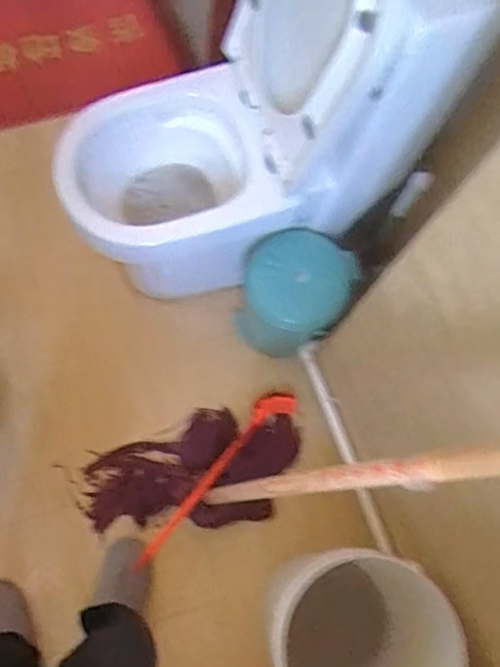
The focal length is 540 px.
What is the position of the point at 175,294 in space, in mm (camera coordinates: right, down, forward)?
(-186, -91, 1325)

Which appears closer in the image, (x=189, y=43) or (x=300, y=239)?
(x=300, y=239)

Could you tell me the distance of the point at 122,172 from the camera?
120.5cm

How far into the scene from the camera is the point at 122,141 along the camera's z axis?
114.5 centimetres

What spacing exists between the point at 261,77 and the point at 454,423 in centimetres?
68.8

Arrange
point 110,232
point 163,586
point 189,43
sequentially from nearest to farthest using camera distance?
point 110,232 < point 163,586 < point 189,43

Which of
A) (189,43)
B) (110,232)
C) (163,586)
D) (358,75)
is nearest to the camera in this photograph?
(358,75)

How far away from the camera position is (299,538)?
1.271 metres

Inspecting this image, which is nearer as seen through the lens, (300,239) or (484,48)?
(484,48)

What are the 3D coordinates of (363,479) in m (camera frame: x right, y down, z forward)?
(0.134, 0.179, 0.646)

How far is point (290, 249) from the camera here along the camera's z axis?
1.175m

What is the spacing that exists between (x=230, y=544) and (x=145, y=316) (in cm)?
58.4

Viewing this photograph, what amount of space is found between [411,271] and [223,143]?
23.40 inches

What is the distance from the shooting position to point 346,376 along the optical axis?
1.109 m

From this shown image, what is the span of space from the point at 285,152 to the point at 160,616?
964 mm

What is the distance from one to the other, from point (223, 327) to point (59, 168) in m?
0.514

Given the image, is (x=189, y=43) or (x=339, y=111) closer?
(x=339, y=111)

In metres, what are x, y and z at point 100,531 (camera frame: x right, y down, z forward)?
(-0.345, 0.459, 1.164)

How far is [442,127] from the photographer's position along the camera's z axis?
3.107 ft

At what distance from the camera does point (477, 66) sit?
85.0cm

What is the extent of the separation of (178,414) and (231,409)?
131 millimetres

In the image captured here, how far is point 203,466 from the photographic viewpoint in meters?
1.221

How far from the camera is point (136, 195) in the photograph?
1210 millimetres
